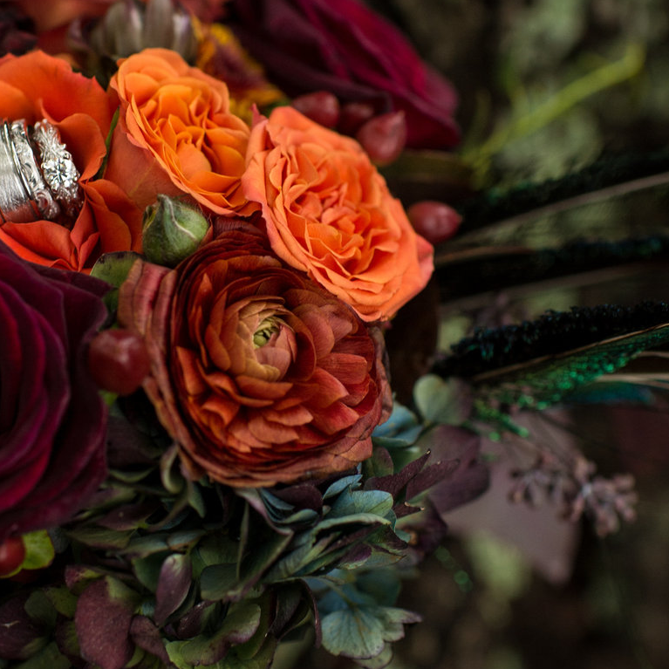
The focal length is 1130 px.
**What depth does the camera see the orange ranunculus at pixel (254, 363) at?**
0.217 m

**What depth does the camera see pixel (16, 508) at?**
0.203 m

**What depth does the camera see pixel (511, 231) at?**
0.308 m

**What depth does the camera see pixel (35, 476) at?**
0.199 m

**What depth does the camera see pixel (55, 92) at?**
0.250 m

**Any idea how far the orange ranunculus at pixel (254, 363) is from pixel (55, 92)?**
0.078 m

